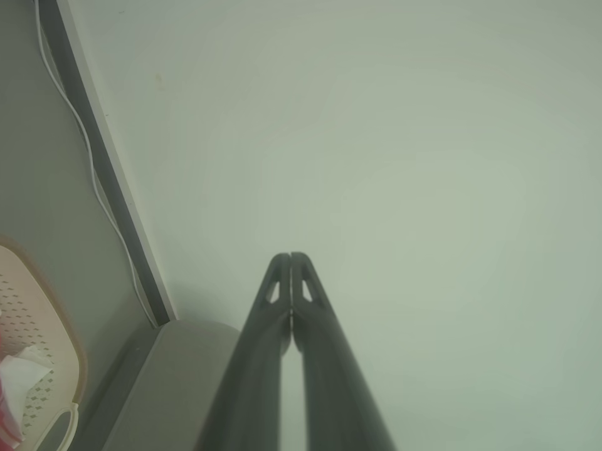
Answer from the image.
pixel (226,95) distance from lens ... 65 cm
more remote of pixel (423,353) and pixel (40,33) ... pixel (423,353)
foreground pick, pixel (293,161) vs pixel (281,53) ... pixel (281,53)
pixel (171,143) camera depth ... 70 cm
d(pixel (281,53), pixel (226,95)) ... 14 cm
pixel (359,84) depth ... 63 cm
pixel (40,33)–pixel (293,161) distance ... 56 cm
